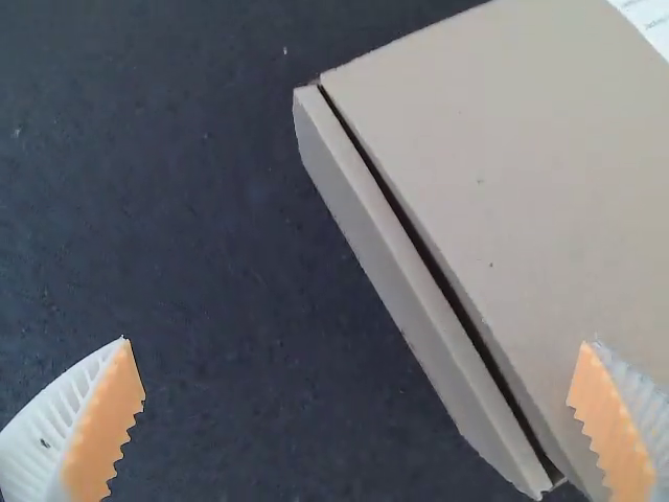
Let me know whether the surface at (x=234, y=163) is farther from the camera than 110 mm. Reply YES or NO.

YES.

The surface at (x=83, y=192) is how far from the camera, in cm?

I'd estimate 21.9 cm.

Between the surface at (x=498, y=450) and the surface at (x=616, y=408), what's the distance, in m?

It's about 0.057 m.

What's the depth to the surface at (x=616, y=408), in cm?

10.0 cm.

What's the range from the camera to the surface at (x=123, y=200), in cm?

Around 22.0 cm.

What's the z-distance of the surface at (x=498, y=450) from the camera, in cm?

Looks like 14.9 cm.

